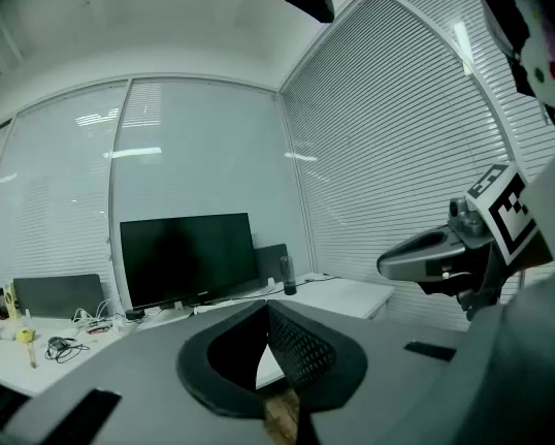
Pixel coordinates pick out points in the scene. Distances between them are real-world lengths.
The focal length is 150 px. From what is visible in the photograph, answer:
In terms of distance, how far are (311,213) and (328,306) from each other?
2.258 feet

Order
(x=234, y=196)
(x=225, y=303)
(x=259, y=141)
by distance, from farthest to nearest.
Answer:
1. (x=259, y=141)
2. (x=234, y=196)
3. (x=225, y=303)

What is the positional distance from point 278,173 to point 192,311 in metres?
1.026

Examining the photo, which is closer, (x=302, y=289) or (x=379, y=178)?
(x=379, y=178)

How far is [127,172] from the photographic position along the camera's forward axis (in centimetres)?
66.0

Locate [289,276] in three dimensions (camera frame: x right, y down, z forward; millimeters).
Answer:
(62, 275, 770)

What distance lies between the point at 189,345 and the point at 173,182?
981mm

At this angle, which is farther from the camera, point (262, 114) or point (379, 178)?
point (262, 114)

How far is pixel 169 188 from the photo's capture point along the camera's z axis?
30.47 inches

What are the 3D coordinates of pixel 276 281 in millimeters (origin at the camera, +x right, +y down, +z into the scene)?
(-1, 373, 945)

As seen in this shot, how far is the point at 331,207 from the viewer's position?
0.960 meters

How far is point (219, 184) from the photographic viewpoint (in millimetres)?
914

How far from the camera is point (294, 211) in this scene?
113.9 centimetres

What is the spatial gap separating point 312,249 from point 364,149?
2.433 feet

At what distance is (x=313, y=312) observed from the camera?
83 millimetres

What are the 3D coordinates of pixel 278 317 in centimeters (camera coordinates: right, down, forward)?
(0.1, 6.1, 9.1)

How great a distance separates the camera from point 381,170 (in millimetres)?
660

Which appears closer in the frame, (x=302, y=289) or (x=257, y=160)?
(x=302, y=289)

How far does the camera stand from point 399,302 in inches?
22.61

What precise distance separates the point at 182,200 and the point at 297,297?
2.705 ft

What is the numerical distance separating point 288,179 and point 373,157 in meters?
0.621

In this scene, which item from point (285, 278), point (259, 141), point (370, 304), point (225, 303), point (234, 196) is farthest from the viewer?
point (259, 141)

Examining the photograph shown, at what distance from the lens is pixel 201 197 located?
33.69 inches
